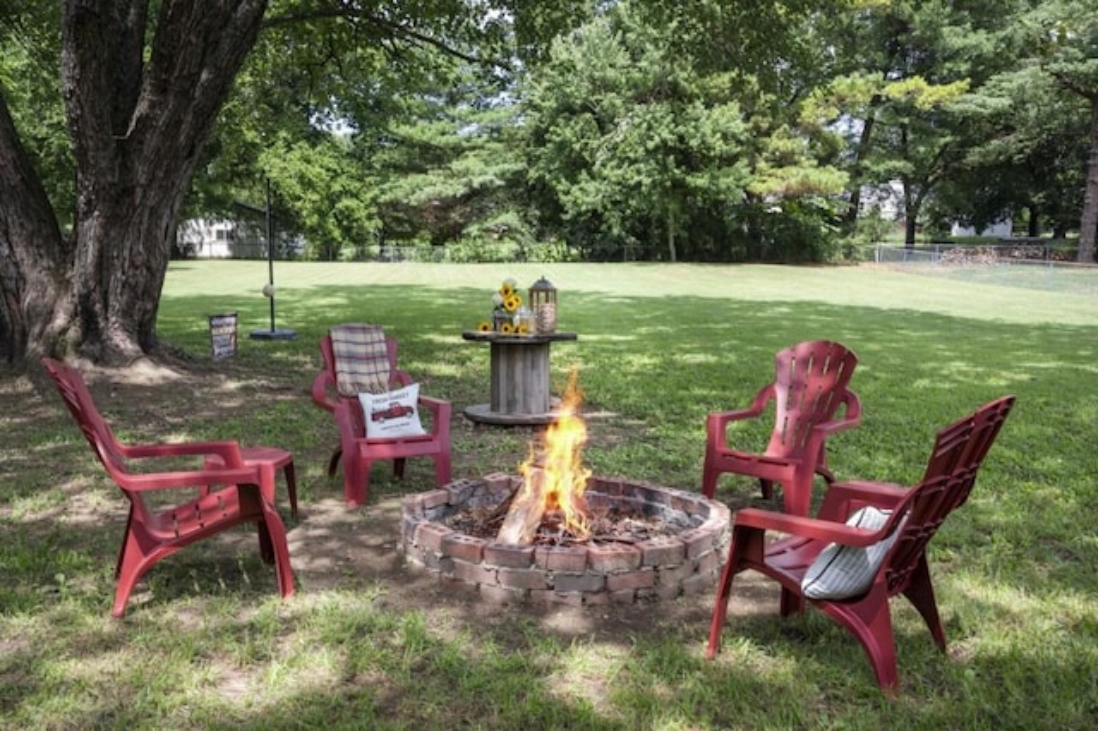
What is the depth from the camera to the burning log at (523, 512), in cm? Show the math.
Edge pixels: (542, 469), (509, 546)
Actual size across the view ≈ 36.3 cm
Size in pixels = √((542 − 509)² + (546 − 469)²) = 84 px
Focal length ≈ 860 px
Distance from the camera = focal length × actual size ÷ size in pixels = 860 × 36.3 ÷ 84 = 371.6 cm
